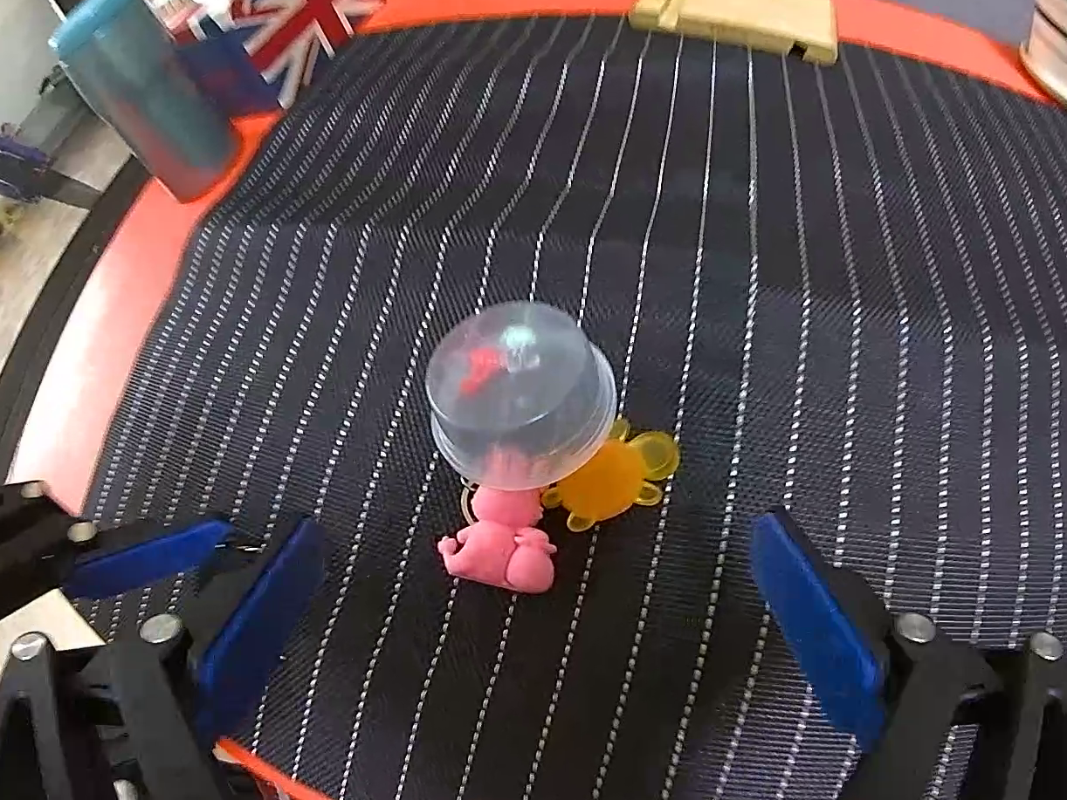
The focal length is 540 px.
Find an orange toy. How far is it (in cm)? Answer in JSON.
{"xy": [600, 490], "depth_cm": 15.8}
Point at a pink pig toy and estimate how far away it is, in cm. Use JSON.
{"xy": [502, 550], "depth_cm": 15.1}
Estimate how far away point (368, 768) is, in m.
0.14
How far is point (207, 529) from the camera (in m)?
0.13
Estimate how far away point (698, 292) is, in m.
0.18
